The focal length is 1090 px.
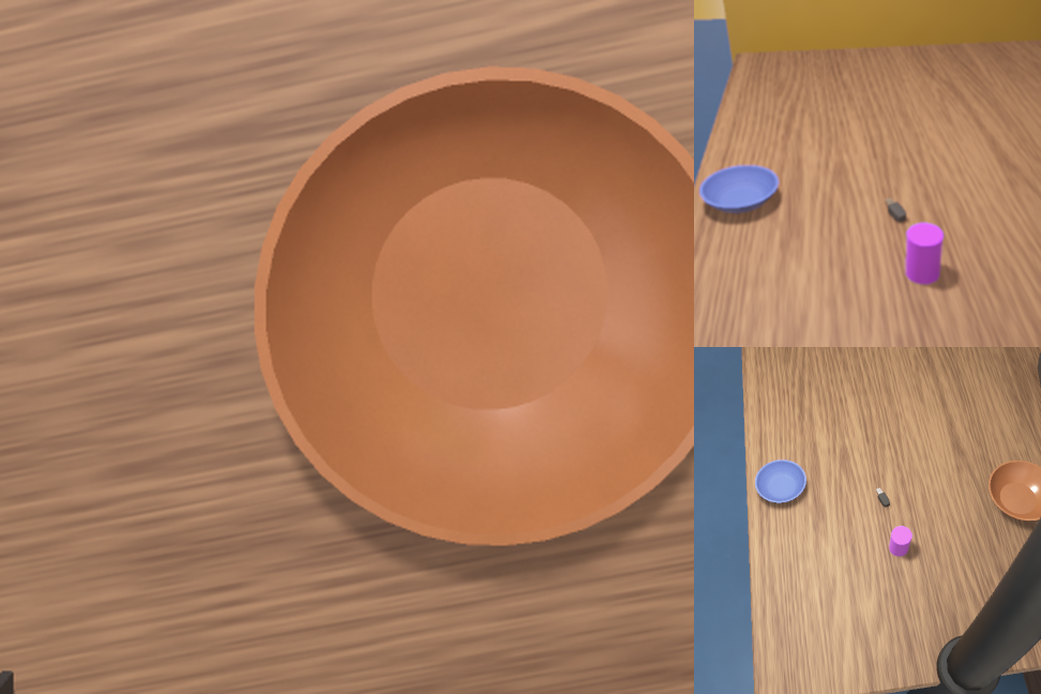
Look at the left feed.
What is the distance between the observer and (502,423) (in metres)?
0.302

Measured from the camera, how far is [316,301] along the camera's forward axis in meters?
0.288

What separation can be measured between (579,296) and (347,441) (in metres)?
0.074

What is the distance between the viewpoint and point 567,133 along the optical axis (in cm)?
27.2

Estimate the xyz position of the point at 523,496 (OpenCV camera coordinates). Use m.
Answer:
(0.047, 0.040, 0.289)

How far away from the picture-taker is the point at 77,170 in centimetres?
30.0

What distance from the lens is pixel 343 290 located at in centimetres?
29.3

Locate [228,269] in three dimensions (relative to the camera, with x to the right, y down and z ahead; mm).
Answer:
(-33, -22, 303)

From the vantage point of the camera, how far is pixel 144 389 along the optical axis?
1.026 feet

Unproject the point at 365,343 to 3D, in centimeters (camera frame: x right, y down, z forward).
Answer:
(0.5, -0.1, 29.9)

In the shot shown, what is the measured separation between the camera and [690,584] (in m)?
0.316

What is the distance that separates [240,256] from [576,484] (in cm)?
11.0

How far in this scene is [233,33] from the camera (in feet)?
0.947

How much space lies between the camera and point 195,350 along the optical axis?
1.014 feet

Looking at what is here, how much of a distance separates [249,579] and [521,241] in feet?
0.417

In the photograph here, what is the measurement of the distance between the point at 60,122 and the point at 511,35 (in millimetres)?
122
